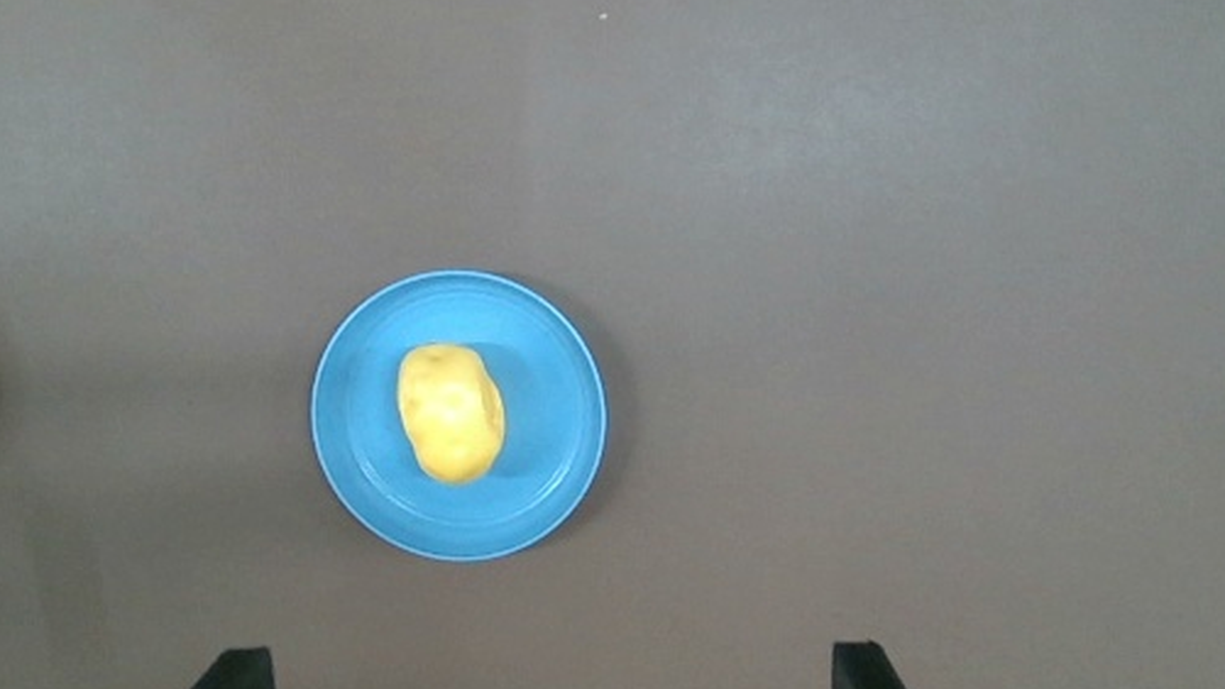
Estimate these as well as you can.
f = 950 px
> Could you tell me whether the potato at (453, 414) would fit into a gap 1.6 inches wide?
nope
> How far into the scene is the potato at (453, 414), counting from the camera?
about 0.597 metres
